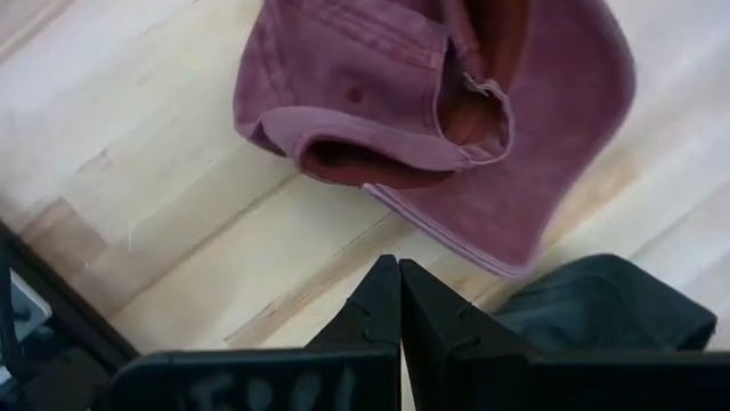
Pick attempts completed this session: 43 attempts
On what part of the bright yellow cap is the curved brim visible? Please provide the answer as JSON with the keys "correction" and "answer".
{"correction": "The cap with the visible curved brim is maroon, not bright yellow.", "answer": "The brim is on the right side of the cap as seen in the photo."}
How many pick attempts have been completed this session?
43 attempts
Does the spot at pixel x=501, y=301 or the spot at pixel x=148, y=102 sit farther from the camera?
the spot at pixel x=501, y=301
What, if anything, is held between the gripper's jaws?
Nothing visible
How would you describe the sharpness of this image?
The image is somewhat soft, with fine details slightly blurred.
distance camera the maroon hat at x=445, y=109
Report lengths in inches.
8 in
